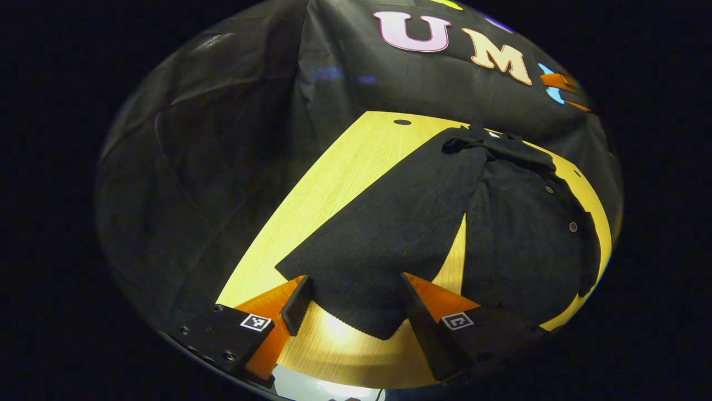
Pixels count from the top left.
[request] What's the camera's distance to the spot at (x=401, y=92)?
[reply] About 547 mm.
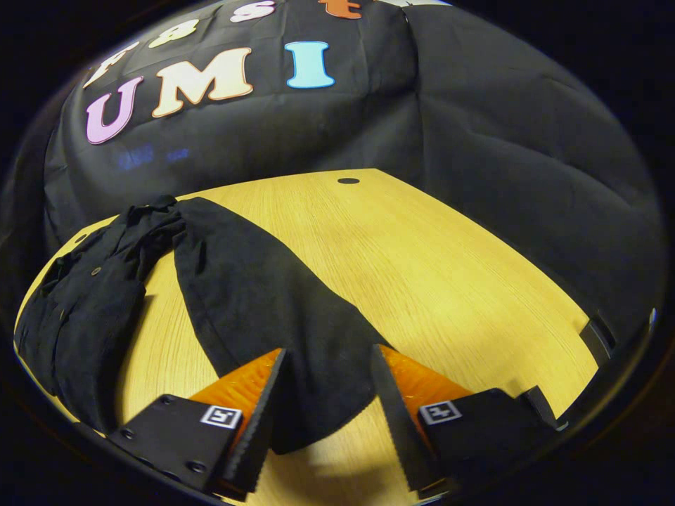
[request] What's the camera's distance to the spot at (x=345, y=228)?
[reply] About 293 mm.
